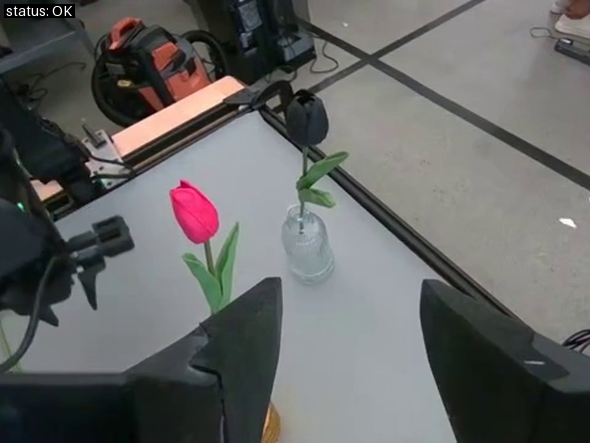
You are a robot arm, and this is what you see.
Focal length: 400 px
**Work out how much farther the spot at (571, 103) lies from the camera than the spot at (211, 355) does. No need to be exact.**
1.8 m, approximately.

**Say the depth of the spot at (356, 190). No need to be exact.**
It's roughly 0.6 m from the lens.

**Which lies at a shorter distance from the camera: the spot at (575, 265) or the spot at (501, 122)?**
Looks like the spot at (575, 265).

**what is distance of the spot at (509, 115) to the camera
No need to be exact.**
About 1.9 m.

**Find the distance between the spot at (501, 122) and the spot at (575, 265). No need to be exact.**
About 0.8 m.

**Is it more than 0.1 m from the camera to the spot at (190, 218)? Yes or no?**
yes

